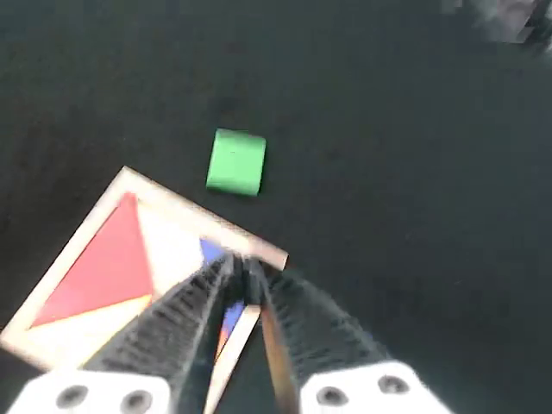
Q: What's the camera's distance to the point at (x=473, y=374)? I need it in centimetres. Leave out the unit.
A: 25.5
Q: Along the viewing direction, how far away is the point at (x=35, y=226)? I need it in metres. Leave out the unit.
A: 0.240
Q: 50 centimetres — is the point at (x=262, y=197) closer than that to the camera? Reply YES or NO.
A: YES.
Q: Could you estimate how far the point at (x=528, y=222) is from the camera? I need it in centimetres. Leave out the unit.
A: 29.6
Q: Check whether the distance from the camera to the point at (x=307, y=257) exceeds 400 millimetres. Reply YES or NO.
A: NO.
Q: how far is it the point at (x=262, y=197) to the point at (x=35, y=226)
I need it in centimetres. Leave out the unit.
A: 14.2
